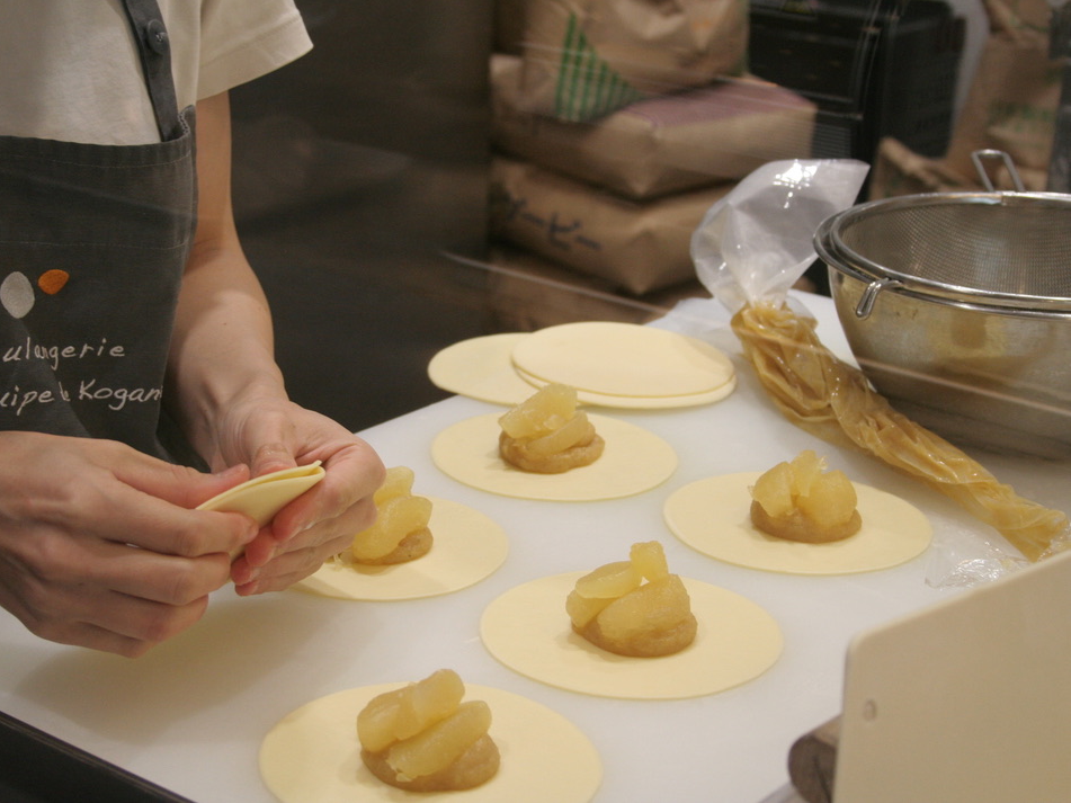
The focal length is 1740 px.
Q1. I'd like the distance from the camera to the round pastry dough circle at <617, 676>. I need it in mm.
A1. I'd estimate 710 millimeters.

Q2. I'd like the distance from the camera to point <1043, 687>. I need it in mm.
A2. I'd estimate 614 millimeters.

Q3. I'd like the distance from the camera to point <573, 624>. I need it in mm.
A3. I'd estimate 736 millimeters.

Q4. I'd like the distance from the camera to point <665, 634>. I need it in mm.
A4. I'd estimate 721 millimeters.

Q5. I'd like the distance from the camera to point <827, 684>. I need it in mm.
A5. I'd estimate 701 millimeters.

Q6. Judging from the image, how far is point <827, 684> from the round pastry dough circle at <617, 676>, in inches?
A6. Approximately 3.3 inches.

